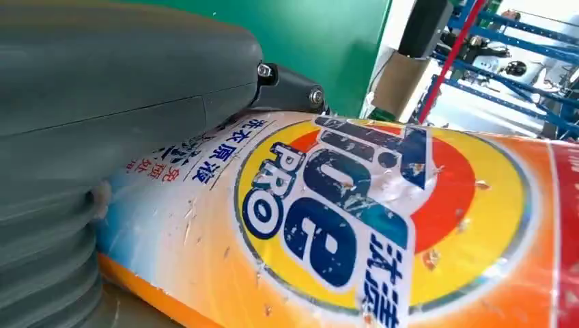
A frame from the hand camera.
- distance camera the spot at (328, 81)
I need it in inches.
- 26 in from the camera.
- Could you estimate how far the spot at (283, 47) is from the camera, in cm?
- Roughly 47 cm from the viewpoint.
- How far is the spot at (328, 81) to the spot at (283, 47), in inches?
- About 9 in, straight-line.
